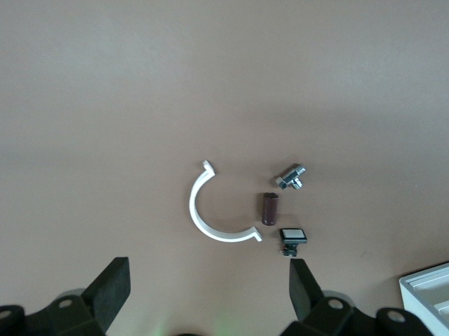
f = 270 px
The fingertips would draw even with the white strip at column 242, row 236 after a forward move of 0.39 m.
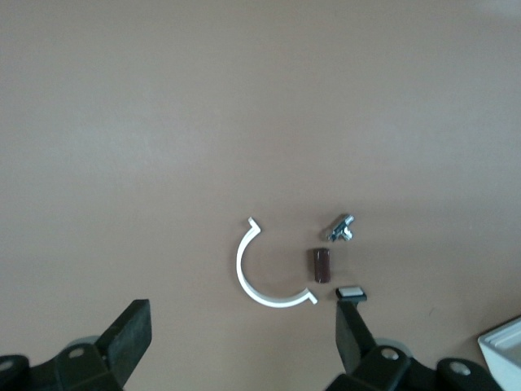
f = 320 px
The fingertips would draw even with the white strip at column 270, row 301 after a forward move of 0.41 m.
